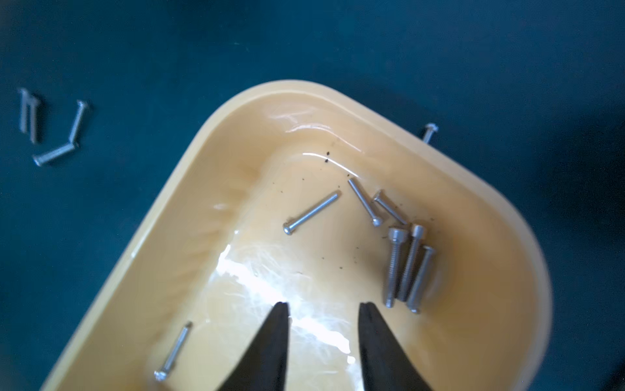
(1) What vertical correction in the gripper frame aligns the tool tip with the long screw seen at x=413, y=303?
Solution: 1.5 inches down
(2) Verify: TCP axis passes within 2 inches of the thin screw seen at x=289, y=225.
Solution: Yes
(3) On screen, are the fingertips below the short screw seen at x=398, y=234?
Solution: Yes
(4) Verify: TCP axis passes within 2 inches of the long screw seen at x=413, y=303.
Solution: No
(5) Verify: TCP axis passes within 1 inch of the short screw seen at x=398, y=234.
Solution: No
